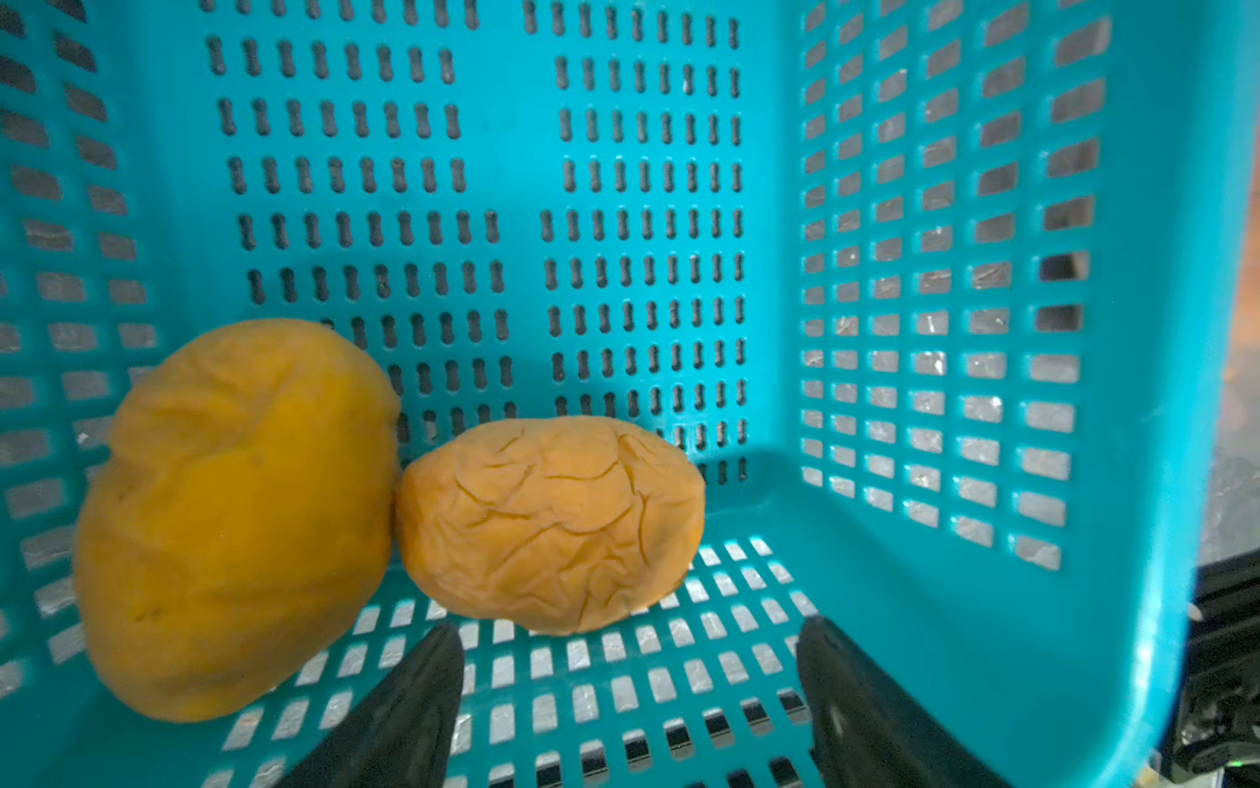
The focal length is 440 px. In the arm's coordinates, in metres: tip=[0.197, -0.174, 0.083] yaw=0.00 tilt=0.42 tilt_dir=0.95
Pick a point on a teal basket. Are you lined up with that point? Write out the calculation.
Teal basket: at (855, 241)
Spot straight below the gripper: (605, 589)
Offset right in the picture ≈ 0.088 m
Offset up in the picture ≈ 0.091 m
Picture right, in the arm's axes = (cos(yaw), sin(yaw)) = (cos(0.00), sin(0.00)) = (1.000, 0.000)
Picture up, in the arm's axes = (-sin(yaw), cos(yaw)) = (0.000, 1.000)
Move = offset right × picture right + offset up × picture up = 0.088 × (1.000, 0.000) + 0.091 × (0.000, 1.000) = (0.088, 0.091) m
Goal = tip + move = (0.197, -0.174) + (0.088, 0.091) = (0.285, -0.083) m
Distance to move = √(0.088² + 0.091²) = 0.127 m
Lined up (within 0.02 m)? 0.127 ≥ 0.02, so no
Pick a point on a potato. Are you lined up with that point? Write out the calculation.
Potato: at (548, 526)
Spot straight below the gripper: (605, 589)
Offset right in the picture ≈ -0.014 m
Offset up in the picture ≈ 0.017 m
Picture right, in the arm's axes = (cos(yaw), sin(yaw)) = (cos(0.00), sin(0.00)) = (1.000, 0.000)
Picture up, in the arm's axes = (-sin(yaw), cos(yaw)) = (0.000, 1.000)
Move = offset right × picture right + offset up × picture up = -0.014 × (1.000, 0.000) + 0.017 × (0.000, 1.000) = (-0.014, 0.017) m
Goal = tip + move = (0.197, -0.174) + (-0.014, 0.017) = (0.183, -0.157) m
Distance to move = √((-0.014)² + 0.017²) = 0.022 m
Lined up (within 0.02 m)? 0.022 ≥ 0.02, so no
